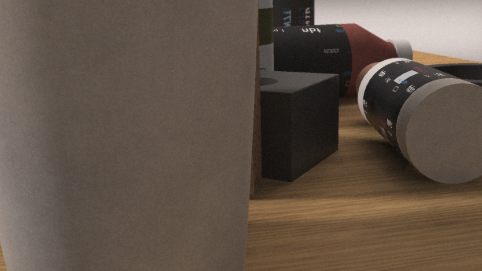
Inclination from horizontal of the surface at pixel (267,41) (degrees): 90°
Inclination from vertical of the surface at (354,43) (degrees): 34°
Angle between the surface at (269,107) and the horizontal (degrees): 90°
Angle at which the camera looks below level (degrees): 14°
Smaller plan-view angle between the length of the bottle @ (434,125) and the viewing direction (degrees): 1°
